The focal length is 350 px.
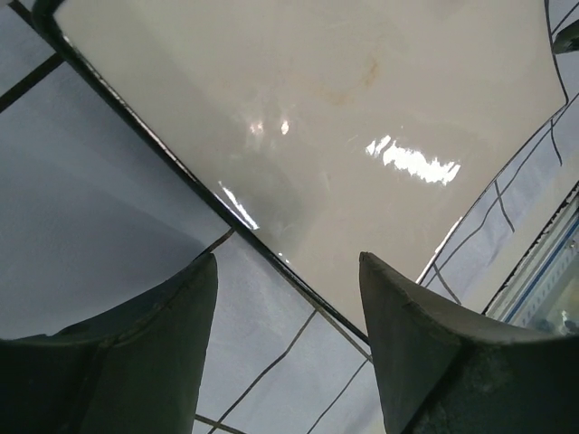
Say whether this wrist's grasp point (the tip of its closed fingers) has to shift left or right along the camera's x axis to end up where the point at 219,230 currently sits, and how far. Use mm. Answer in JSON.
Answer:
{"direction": "left", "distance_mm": 28}

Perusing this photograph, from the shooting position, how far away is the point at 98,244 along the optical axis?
0.123 meters

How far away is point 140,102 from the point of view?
0.379 ft

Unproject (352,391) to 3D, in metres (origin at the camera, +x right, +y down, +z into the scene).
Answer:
(0.044, 0.126, 0.255)

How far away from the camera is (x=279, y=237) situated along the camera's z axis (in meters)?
0.167

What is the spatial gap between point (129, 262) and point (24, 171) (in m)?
0.045

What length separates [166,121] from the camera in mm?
122

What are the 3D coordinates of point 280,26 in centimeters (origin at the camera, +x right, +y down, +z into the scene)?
(-0.5, -7.3, 13.3)

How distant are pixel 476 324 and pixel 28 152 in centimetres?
12.8

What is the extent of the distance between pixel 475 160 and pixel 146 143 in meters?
0.215

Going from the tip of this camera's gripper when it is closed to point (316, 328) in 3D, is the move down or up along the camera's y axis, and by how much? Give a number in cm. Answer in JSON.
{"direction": "down", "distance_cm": 4.7}

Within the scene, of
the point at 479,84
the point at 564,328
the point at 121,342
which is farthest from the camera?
the point at 564,328

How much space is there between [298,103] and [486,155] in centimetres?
16.8

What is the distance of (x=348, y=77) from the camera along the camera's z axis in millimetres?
158

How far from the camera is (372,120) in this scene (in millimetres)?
175

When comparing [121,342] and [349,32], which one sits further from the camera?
[349,32]

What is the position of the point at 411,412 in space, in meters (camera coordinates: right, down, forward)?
(0.030, 0.049, 0.087)

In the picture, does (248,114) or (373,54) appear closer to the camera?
(248,114)

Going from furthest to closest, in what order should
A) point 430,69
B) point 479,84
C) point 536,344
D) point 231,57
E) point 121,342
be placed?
point 479,84 > point 430,69 > point 231,57 > point 121,342 > point 536,344

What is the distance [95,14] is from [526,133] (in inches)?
11.54

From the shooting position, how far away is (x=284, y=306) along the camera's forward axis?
0.608ft

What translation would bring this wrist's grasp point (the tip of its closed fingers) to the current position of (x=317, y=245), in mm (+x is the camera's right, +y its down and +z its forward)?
(15, -4, 33)

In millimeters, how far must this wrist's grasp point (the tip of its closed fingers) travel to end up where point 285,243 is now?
22

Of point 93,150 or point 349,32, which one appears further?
point 349,32

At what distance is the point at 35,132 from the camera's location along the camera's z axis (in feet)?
0.338

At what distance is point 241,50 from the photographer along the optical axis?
0.128m

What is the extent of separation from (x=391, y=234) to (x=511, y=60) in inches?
5.59
